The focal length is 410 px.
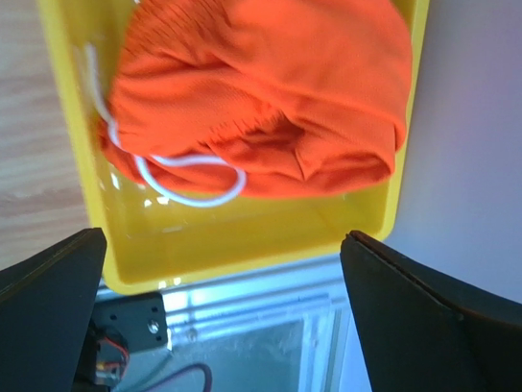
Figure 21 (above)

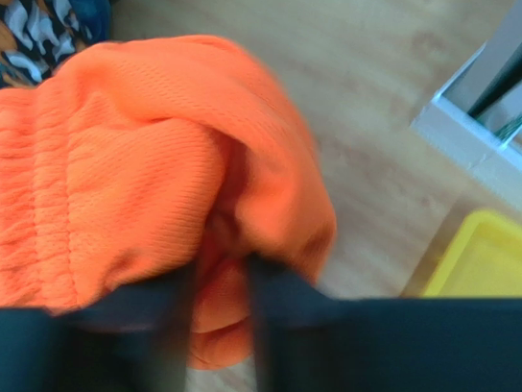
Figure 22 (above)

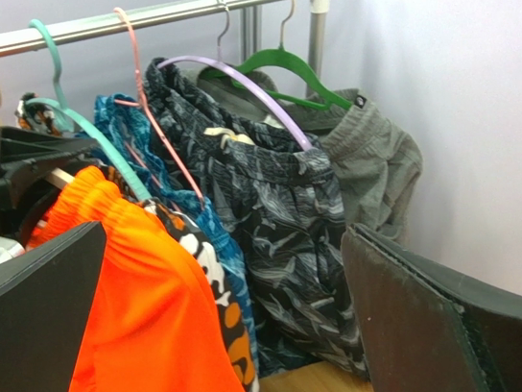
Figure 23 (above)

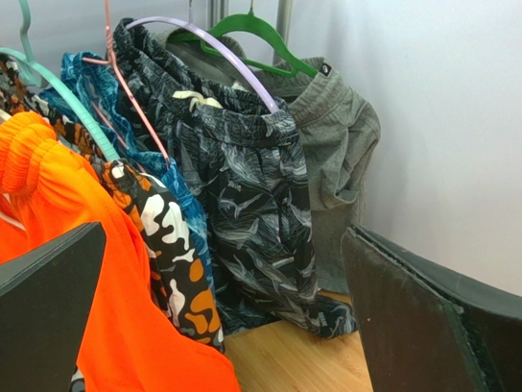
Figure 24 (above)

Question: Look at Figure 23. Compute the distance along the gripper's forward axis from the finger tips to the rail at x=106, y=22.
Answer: approximately 12.2 in

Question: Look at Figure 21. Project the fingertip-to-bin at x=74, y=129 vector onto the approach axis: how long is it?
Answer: approximately 4.3 in

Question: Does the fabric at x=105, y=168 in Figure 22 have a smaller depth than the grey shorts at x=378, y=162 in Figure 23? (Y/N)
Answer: Y

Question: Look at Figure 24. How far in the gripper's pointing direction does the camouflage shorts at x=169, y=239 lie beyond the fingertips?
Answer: approximately 4.5 in

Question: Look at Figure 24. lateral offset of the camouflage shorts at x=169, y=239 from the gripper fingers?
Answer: left: 1.8 in

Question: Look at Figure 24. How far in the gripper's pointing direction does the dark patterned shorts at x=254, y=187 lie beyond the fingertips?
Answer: approximately 9.8 in

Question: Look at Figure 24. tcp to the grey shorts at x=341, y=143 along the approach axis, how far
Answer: approximately 12.5 in

